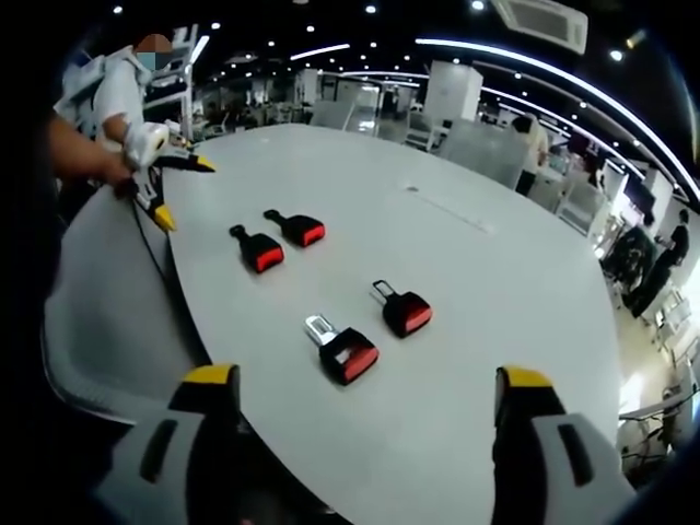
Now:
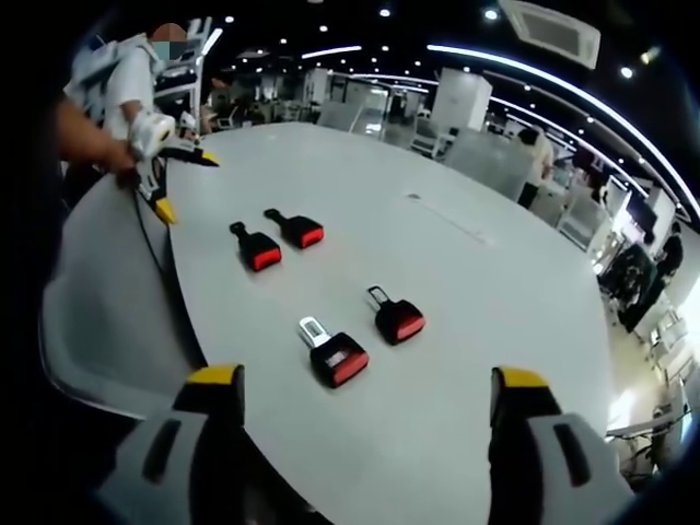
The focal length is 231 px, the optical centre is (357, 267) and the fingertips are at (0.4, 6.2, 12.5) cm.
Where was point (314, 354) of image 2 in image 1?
[323, 352]
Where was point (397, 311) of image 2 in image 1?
[404, 303]
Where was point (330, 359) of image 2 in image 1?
[339, 355]
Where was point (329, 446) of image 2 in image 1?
[342, 445]
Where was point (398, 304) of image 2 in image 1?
[404, 296]
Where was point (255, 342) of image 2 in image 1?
[261, 344]
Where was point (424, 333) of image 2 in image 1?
[432, 324]
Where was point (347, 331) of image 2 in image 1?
[354, 326]
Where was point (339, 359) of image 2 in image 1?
[348, 355]
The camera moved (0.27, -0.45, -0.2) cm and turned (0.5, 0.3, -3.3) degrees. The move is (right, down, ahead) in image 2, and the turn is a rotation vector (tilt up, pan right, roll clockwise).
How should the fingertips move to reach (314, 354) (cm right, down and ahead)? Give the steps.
Match in image 1: (323, 352)
Lens distortion: small
Without the rotation = (323, 352) rotated by (-0.5, -0.3, 3.3) degrees = (317, 352)
Shift in x = 317 − 314 = 3 px, too small to triangulate
Estimated depth ≈ 22.4 cm
Right of the camera ≈ -4.5 cm
Down from the camera ≈ 9.0 cm
From the fingertips = (right, down, depth) − fingertips = (-4.5, 9.0, 22.4) − (0.4, 6.2, 12.5) = (-4.9, 2.8, 9.9) cm
Is that point where the fingertips would close? no
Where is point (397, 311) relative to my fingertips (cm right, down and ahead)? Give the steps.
Match in image 1: (404, 303)
Lens distortion: small
Without the rotation = (404, 303) rotated by (-0.5, -0.3, 3.3) degrees = (401, 308)
Shift in x = 401 − 397 = 4 px, too small to triangulate
Estimated depth ≈ 27.3 cm
Right of the camera = (x − centre x) × depth ÷ focal length = (397 − 357) × 27.3 ÷ 231 = 4.7 cm
Down from the camera = (y − centre y) × depth ÷ focal length = (311 − 267) × 27.3 ÷ 231 = 5.2 cm
From the fingertips = (right, down, depth) − fingertips = (4.7, 5.2, 27.3) − (0.4, 6.2, 12.5) = (4.3, -1.0, 14.8) cm
Is that point where the fingertips would close? no
